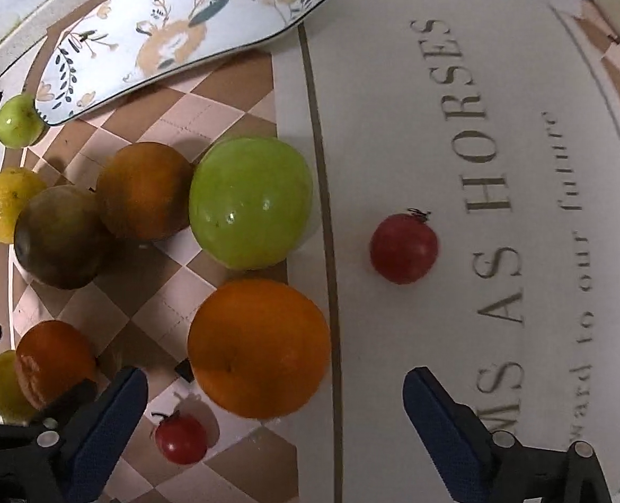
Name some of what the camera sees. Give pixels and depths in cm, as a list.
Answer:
- checkered mat (234,474): 15.5 cm
- small green fruit (18,121): 18.4 cm
- small red tomato (179,436): 14.0 cm
- oval patterned plate (192,32): 19.5 cm

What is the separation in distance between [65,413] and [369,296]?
157 millimetres

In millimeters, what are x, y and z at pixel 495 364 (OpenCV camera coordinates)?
(98, 55, 143)

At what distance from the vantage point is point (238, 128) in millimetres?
183

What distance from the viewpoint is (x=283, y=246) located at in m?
0.139

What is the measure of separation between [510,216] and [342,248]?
95mm

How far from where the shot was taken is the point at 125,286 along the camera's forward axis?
0.596ft

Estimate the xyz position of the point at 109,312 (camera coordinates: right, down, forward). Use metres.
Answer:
(-0.129, 0.038, 0.181)

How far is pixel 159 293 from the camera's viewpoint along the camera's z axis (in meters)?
0.177

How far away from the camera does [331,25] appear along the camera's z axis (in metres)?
0.184

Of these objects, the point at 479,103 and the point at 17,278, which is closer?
the point at 479,103

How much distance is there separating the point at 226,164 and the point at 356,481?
172mm

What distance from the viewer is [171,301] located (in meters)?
0.175

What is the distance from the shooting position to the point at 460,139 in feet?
0.529

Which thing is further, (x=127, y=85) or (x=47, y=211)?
(x=127, y=85)

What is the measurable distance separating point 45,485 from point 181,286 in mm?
143

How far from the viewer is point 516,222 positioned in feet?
0.494

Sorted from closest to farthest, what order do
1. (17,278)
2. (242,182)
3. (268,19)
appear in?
(242,182), (268,19), (17,278)
